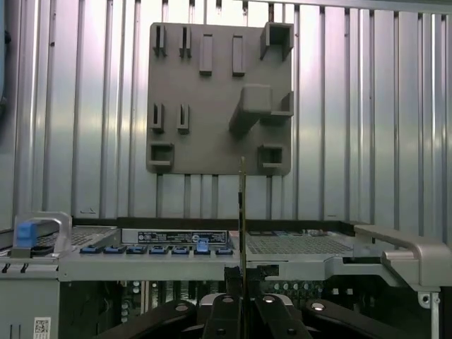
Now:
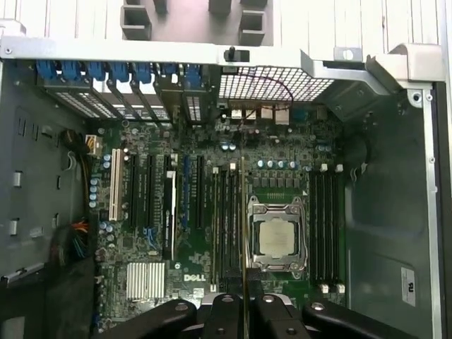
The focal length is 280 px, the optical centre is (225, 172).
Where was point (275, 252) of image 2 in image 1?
out of view
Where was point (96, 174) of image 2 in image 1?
[126, 298]
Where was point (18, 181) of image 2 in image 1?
out of view
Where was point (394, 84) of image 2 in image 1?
[406, 283]
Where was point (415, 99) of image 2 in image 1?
[424, 300]
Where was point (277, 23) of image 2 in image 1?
[293, 140]
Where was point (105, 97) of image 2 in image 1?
hidden
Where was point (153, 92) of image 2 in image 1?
hidden
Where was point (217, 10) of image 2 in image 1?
[237, 132]
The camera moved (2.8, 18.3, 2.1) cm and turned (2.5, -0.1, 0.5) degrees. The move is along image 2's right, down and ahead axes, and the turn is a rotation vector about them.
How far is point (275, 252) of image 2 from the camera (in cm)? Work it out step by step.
Match in image 1: out of view, so can't triangulate
Depth ≈ 34.4 cm
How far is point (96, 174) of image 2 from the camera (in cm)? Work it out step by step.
Match in image 1: (126, 298)
Lens distortion: small
Without the rotation = (126, 298) rotated by (-2.5, 0.1, -0.5) degrees = (126, 314)
Disparity in y = 314 − 174 = 140 px
Pixels from centre = 314 − 172 = 142 px
Depth = (focal length × move down − pixels from centre × move ahead) ÷ disparity = (280 × 18.3 − 142 × 2.1) ÷ 140 = (5124 − 298.2) ÷ 140 = 4825.8 ÷ 140 = 34.5 cm
